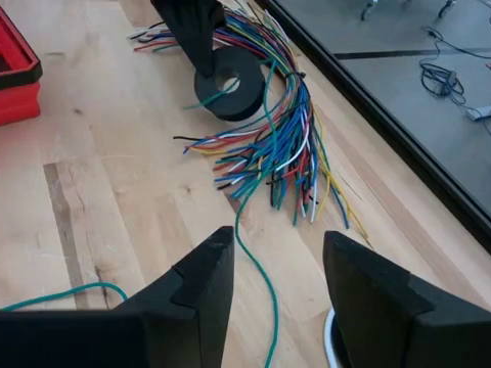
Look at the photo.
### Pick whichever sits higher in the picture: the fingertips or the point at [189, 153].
the point at [189, 153]

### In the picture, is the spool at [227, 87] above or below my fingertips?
above

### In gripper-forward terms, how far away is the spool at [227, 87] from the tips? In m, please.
0.233

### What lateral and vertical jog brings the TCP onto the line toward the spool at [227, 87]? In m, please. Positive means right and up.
[-0.033, +0.033]

